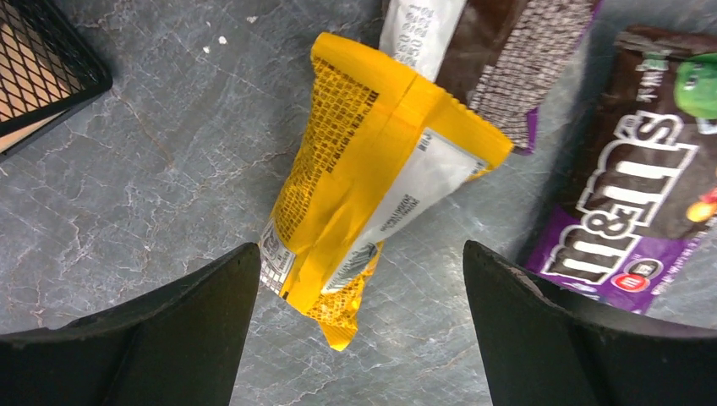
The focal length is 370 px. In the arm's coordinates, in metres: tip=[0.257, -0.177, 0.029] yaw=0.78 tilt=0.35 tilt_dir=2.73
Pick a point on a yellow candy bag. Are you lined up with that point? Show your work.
Yellow candy bag: pixel (396, 144)
Going straight down, the gripper lands at: (359, 249)
Gap right in the image ≈ 0.014 m
Gap up in the image ≈ 0.052 m
Image right, in the arm's axes = (cos(yaw), sin(yaw)) = (cos(0.78), sin(0.78)) = (0.711, 0.703)
Image up, in the arm's axes = (-sin(yaw), cos(yaw)) = (-0.703, 0.711)
Move = gap right × image right + gap up × image up = 0.014 × (0.711, 0.703) + 0.052 × (-0.703, 0.711) = (-0.027, 0.047) m
Goal = tip + move = (0.257, -0.177) + (-0.027, 0.047) = (0.230, -0.130) m
Distance to move = √((-0.027)² + 0.047²) = 0.054 m
Lined up (within 0.02 m)? 0.054 ≥ 0.02, so no
